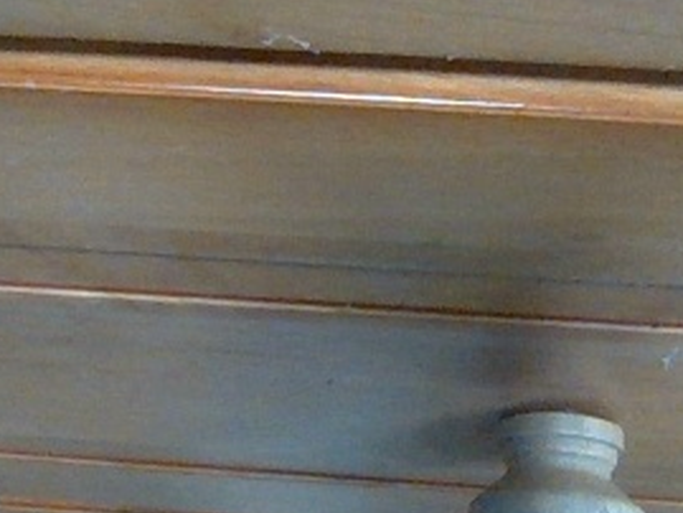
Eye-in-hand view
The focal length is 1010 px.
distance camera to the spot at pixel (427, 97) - 87 mm.
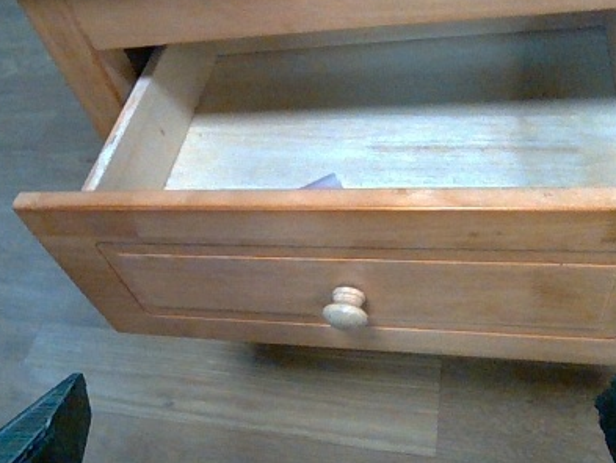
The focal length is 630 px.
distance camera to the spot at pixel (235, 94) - 548 mm.
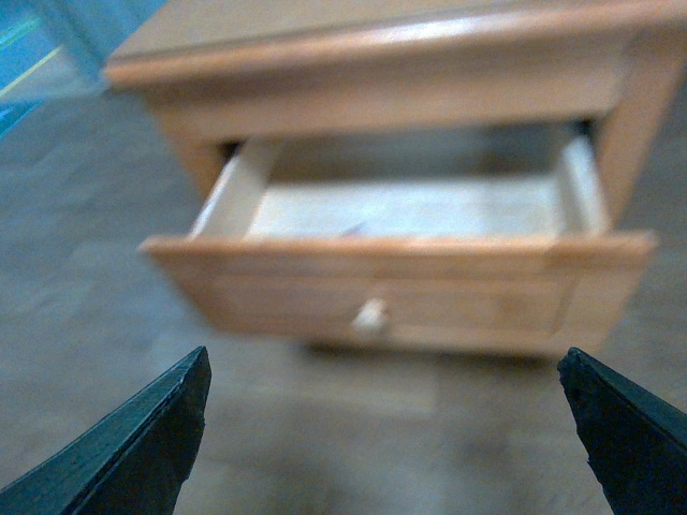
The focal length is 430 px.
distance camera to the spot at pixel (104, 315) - 883 mm.
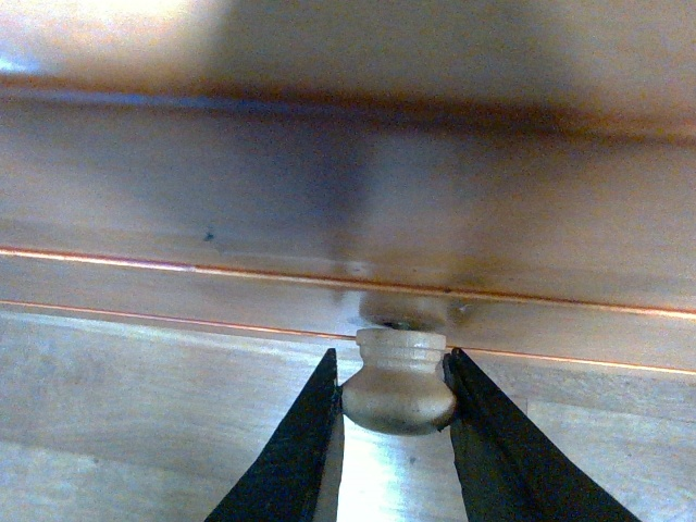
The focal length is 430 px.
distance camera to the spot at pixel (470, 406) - 78 mm.
